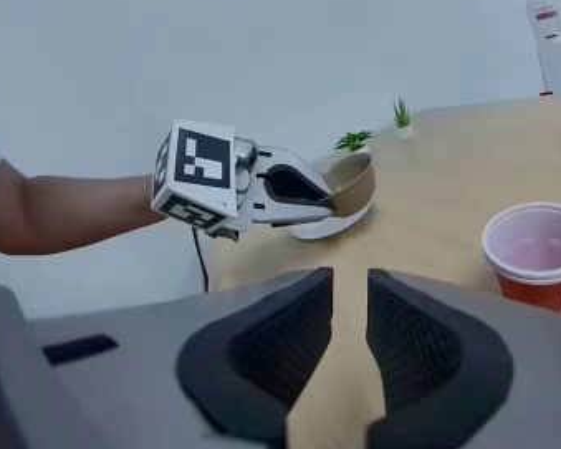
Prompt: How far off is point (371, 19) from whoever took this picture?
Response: 811 millimetres.

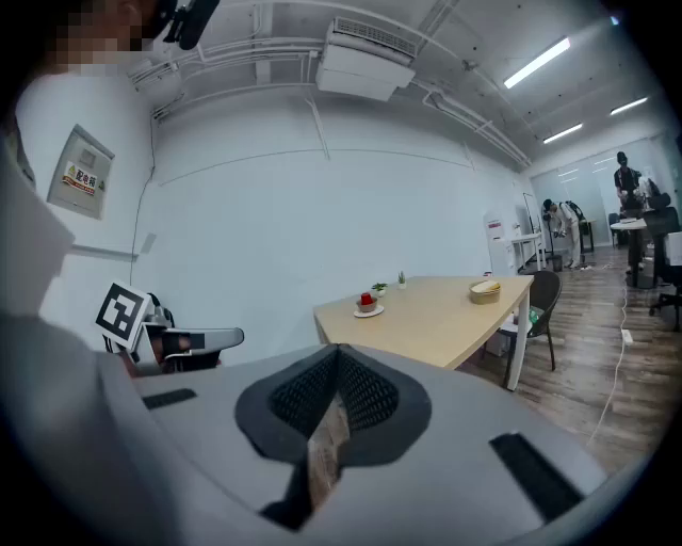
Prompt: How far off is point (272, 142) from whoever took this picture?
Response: 1219 millimetres.

